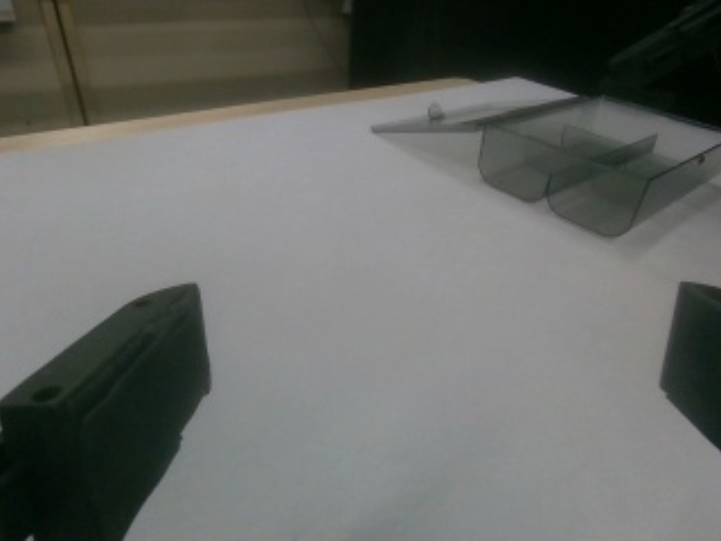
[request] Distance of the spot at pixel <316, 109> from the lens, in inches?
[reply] ~19.1in
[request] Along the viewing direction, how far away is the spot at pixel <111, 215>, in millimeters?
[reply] ~287mm
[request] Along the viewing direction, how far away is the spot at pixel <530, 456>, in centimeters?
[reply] ~16.8cm
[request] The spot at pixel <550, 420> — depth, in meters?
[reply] ~0.182m
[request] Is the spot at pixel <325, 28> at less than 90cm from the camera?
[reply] no
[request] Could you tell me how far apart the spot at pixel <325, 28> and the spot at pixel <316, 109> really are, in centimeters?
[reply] ~119.6cm
